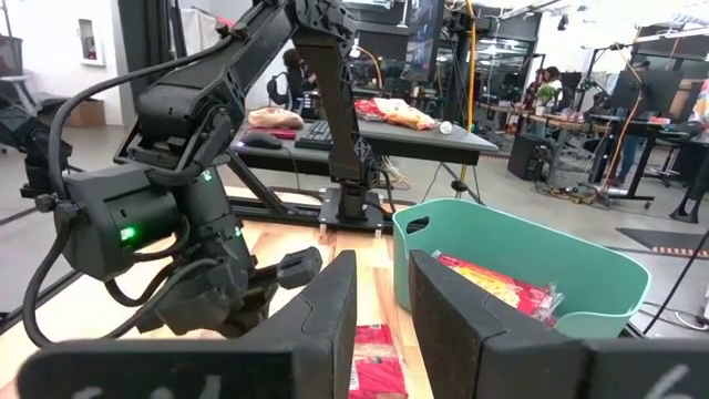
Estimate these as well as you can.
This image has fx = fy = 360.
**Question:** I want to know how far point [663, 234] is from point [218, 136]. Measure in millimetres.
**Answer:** 4065 millimetres

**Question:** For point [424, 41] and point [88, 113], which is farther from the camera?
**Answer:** Point [88, 113]

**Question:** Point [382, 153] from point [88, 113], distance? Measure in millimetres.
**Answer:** 4759 millimetres

